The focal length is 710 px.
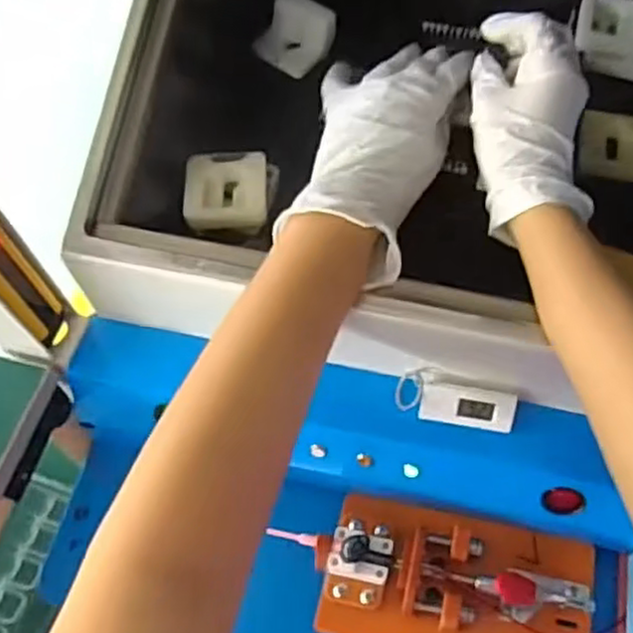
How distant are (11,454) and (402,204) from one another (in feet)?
0.899

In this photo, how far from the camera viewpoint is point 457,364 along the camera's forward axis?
434mm

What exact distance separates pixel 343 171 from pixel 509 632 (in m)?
0.295

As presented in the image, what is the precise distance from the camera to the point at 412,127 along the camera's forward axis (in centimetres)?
41.5

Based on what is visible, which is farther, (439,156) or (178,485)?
(439,156)

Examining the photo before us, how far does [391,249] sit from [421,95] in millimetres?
105

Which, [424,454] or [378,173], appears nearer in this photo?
[378,173]

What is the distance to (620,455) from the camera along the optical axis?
0.310 meters

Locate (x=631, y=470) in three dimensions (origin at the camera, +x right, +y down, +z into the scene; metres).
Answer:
(0.140, 0.069, 0.302)

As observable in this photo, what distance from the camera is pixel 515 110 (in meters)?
0.400

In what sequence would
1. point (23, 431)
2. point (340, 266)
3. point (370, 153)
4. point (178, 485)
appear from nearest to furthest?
1. point (178, 485)
2. point (340, 266)
3. point (370, 153)
4. point (23, 431)

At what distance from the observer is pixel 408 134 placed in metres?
0.412

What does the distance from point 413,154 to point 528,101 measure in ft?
0.235

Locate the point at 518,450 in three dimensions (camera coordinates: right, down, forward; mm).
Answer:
(125, 83, 429)

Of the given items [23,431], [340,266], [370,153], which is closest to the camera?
[340,266]

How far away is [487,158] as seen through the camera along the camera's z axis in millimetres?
410

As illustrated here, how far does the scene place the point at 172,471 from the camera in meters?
0.292

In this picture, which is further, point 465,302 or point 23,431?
point 23,431

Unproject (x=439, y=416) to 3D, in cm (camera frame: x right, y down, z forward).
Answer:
(7.6, 6.1, 42.9)

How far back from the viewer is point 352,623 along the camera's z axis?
0.438m

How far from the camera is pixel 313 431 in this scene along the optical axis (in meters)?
0.450

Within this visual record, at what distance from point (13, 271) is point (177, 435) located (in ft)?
0.559
